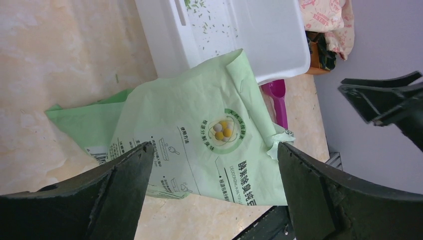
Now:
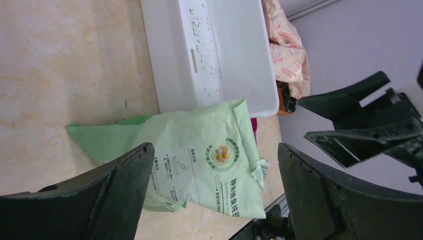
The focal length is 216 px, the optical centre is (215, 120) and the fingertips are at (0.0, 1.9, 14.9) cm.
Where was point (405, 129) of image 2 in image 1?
out of view
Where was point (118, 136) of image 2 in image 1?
[102, 117]
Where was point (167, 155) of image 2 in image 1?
[152, 137]
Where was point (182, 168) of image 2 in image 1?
[172, 152]
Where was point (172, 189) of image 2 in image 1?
[163, 178]
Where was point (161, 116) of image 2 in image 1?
[140, 88]
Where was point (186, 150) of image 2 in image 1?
[175, 129]
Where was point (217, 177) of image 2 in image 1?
[219, 161]
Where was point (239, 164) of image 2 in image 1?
[248, 143]
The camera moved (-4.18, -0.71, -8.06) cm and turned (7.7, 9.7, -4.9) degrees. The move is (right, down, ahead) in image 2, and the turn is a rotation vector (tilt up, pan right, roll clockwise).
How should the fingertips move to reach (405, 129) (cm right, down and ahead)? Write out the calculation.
In image 1: out of view, so can't triangulate
Estimated depth ≈ 24.4 cm
Right of the camera ≈ 21.9 cm
Down from the camera ≈ 1.1 cm
Offset = (right, down, depth) - fingertips = (21.9, 1.1, 24.4) - (0.0, 1.9, 14.9) = (21.9, -0.8, 9.5) cm
Between the fingers? no
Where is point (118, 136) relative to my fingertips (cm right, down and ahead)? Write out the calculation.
In image 1: (102, 117)
Lens distortion: small
Without the rotation = (102, 117) rotated by (-7.7, -9.7, 4.9) degrees = (49, 135)
Shift in x = 49 - 118 = -69 px
Pixels from centre = 49 - 215 = -166 px
Depth = (focal length · move right - pixels from centre · move ahead) / shift = (216 · (-4.18) - (-166) · (-8.06)) / (-69) = (-902.88 - 1337.96) / (-69) = -2240.84 / (-69) = 32.5 cm
Right of the camera = (x - centre x) · depth / focal length = (118 - 215) · 32.5 / 216 = -14.6 cm
Down from the camera = (y - centre y) · depth / focal length = (136 - 120) · 32.5 / 216 = 2.4 cm
Offset = (right, down, depth) - fingertips = (-14.6, 2.4, 32.5) - (0.0, 1.9, 14.9) = (-14.6, 0.5, 17.6) cm
Between the fingers? no
